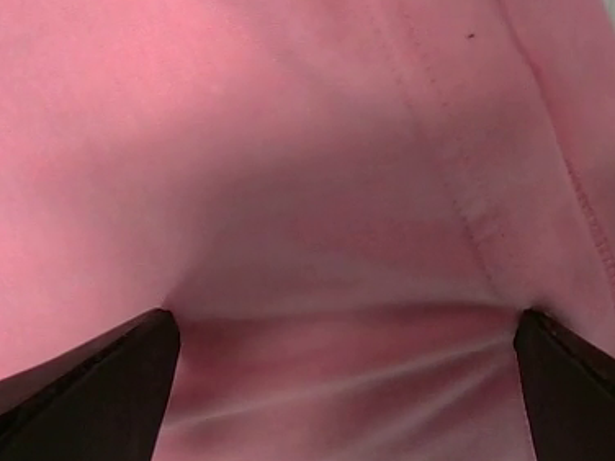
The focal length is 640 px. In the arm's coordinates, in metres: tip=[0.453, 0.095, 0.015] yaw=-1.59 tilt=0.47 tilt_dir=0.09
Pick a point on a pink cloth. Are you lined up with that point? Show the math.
Pink cloth: pixel (309, 103)
Going straight down, the gripper lands at: (346, 327)
Gap right in the picture ≈ -0.007 m
Gap up in the picture ≈ 0.052 m
Picture right, in the arm's axes = (cos(yaw), sin(yaw)) = (cos(-1.59), sin(-1.59)) = (-0.019, -1.000)
Picture up, in the arm's axes = (-sin(yaw), cos(yaw)) = (1.000, -0.019)
Move = gap right * picture right + gap up * picture up = -0.007 * (-0.019, -1.000) + 0.052 * (1.000, -0.019) = (0.052, 0.006) m
Goal = tip + move = (0.453, 0.095) + (0.052, 0.006) = (0.505, 0.101) m
Distance to move = sqrt(0.052^2 + 0.006^2) = 0.052 m
Lined up (within 0.02 m)? 0.052 >= 0.02, so no
